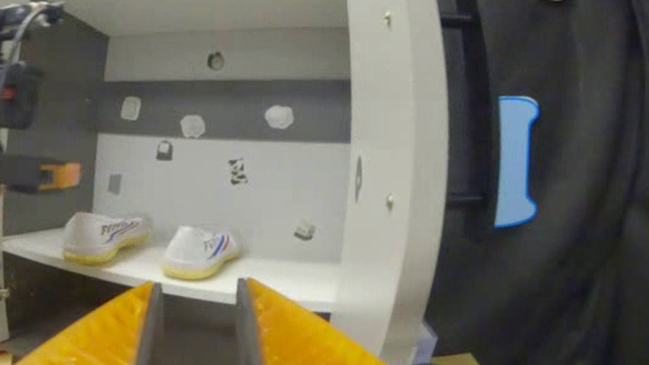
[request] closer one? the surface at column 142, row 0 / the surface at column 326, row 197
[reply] surface at column 142, row 0
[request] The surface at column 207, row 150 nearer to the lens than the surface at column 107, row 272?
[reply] No.
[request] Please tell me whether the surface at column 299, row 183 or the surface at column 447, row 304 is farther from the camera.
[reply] surface at column 447, row 304
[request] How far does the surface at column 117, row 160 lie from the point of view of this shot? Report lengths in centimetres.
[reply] 66.3
